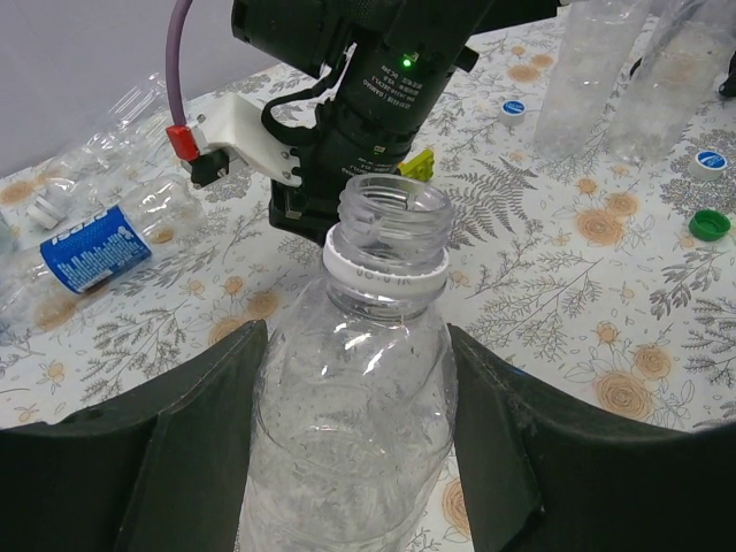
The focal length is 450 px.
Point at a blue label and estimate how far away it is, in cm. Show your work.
Position in the image: (100, 247)
Edges: (53, 272), (133, 231)
Apparent span = √((133 - 53)² + (272 - 231)²) = 90 px
Real span ≈ 7.6 cm
Distance = focal length · real span / apparent span = 450 · 7.6 / 90 = 38.0 cm
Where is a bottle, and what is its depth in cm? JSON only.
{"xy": [357, 384], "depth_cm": 10.6}
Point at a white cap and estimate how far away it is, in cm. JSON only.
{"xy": [708, 166], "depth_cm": 45.4}
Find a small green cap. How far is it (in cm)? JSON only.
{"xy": [708, 224], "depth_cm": 42.6}
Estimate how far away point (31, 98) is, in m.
0.522
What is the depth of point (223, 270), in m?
0.443
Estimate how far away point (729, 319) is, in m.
0.375
